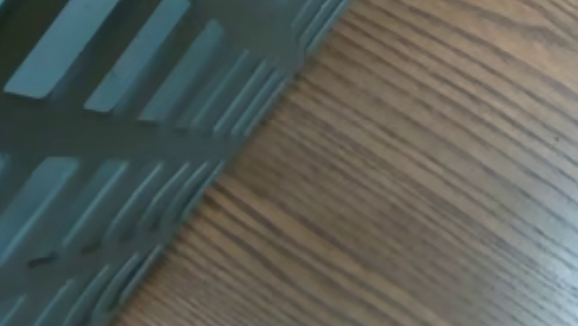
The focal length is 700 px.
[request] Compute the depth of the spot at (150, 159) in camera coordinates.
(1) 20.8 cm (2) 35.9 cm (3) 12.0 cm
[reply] 1
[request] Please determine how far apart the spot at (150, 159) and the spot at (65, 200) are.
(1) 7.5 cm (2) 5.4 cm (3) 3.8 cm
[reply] 3
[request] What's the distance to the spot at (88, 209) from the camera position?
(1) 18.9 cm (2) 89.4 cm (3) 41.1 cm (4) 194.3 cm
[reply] 1
